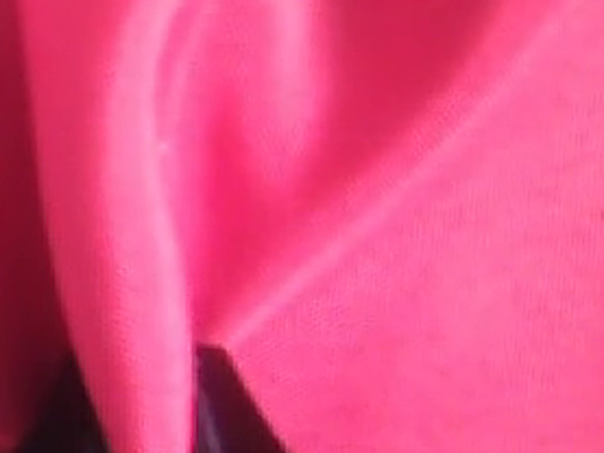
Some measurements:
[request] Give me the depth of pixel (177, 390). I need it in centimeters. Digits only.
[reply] 10.3
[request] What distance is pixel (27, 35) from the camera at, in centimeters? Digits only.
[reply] 11.0
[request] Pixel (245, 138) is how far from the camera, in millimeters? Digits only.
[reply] 121
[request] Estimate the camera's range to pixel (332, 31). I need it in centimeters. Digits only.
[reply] 12.4
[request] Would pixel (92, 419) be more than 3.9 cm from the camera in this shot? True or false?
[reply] true
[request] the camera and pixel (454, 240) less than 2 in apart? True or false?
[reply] false
